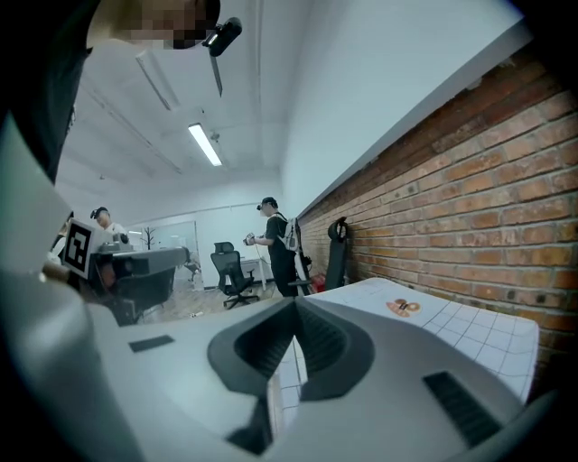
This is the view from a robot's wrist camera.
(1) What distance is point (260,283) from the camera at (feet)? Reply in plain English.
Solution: The depth of point (260,283) is 10.5 feet.
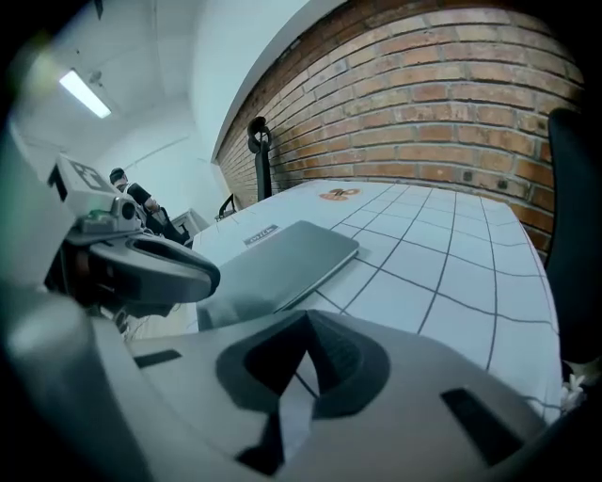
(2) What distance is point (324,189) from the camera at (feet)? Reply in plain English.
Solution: The depth of point (324,189) is 1.7 feet.
